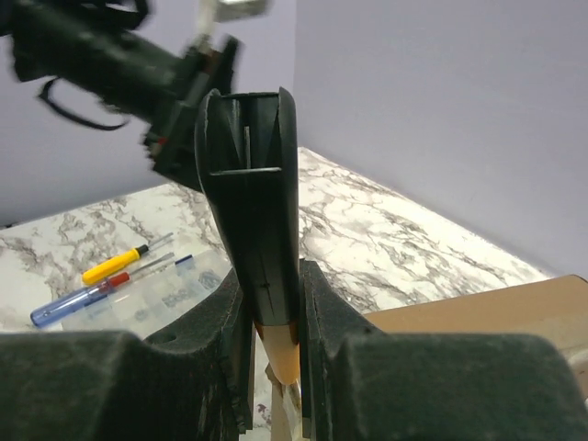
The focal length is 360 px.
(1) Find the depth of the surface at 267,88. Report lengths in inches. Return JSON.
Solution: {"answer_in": 34.9}
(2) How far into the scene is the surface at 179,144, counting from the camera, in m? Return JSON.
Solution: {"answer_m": 0.231}
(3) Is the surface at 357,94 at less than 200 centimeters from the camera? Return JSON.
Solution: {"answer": true}
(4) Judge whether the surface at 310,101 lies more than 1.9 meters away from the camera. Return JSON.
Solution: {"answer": false}
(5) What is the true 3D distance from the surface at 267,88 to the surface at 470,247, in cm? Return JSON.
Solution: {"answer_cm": 59.0}
